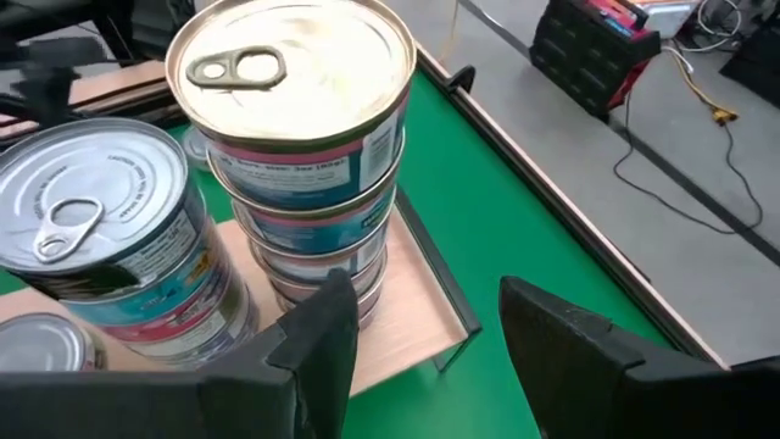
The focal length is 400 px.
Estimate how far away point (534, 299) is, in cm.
8.7
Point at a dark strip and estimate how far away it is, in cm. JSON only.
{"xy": [675, 333], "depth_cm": 49.7}
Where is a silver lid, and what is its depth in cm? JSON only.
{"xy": [93, 176], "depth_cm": 17.8}
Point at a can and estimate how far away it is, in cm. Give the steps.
Pixel: (288, 71)
Edge pixels: (180, 104), (406, 104)
Size in pixels = 406 − 180 = 226 px
Actual size ≈ 7.4 cm
Depth = focal length × actual size / size in pixels = 400 × 7.4 / 226 = 13.1 cm
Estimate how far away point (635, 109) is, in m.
2.130
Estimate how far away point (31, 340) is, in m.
0.274
